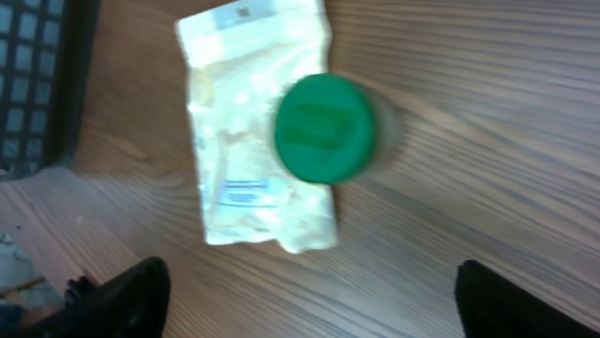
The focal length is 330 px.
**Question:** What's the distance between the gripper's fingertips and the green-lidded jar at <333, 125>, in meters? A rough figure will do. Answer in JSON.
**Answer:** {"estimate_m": 0.11}

